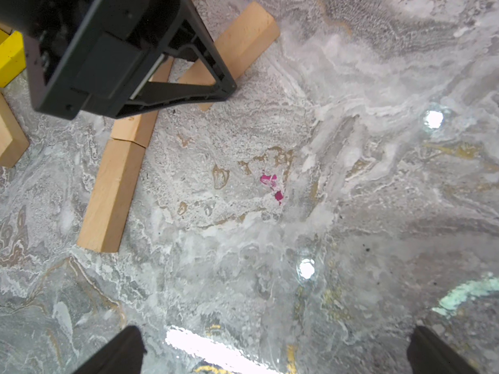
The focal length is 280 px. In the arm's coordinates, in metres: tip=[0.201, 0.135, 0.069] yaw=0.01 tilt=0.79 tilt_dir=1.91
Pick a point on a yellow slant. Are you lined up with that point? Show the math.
Yellow slant: at (3, 64)
Going straight down, the gripper lands at: (308, 315)
Gap right in the image: about -0.298 m
Gap up in the image: about 0.205 m
Image right, in the arm's axes = (cos(yaw), sin(yaw)) = (cos(0.01), sin(0.01)) = (1.000, 0.010)
Image up, in the arm's axes = (-sin(yaw), cos(yaw)) = (-0.010, 1.000)
Move = gap right * image right + gap up * image up = -0.298 * (1.000, 0.010) + 0.205 * (-0.010, 1.000) = (-0.300, 0.202) m
New position = tip + move = (0.201, 0.135) + (-0.300, 0.202) = (-0.099, 0.337) m
Length of the move = sqrt((-0.300)^2 + 0.202^2) = 0.362 m
Lined up (within 0.02 m)? 0.362 >= 0.02, so no
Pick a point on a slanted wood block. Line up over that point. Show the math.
Slanted wood block: at (101, 227)
Going straight down, the gripper lands at: (308, 315)
Gap right in the image: about -0.141 m
Gap up in the image: about 0.048 m
Image right, in the arm's axes = (cos(yaw), sin(yaw)) = (cos(0.01), sin(0.01)) = (1.000, 0.010)
Image up, in the arm's axes = (-sin(yaw), cos(yaw)) = (-0.010, 1.000)
Move = gap right * image right + gap up * image up = -0.141 * (1.000, 0.010) + 0.048 * (-0.010, 1.000) = (-0.141, 0.047) m
New position = tip + move = (0.201, 0.135) + (-0.141, 0.047) = (0.060, 0.182) m
Length of the move = sqrt((-0.141)^2 + 0.047^2) = 0.149 m
Lined up to begin with (within 0.02 m)? 0.149 >= 0.02, so no
